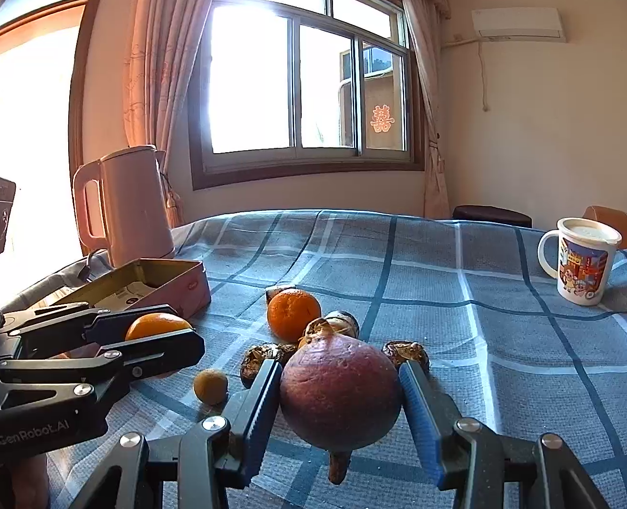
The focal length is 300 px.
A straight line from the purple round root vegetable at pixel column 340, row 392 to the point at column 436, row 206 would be 97.5 inches long.
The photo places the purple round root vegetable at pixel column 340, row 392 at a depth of 3.5 inches.
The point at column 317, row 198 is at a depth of 66.6 inches.
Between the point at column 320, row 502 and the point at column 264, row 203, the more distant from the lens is the point at column 264, row 203.
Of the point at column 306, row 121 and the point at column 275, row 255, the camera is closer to the point at column 275, row 255.
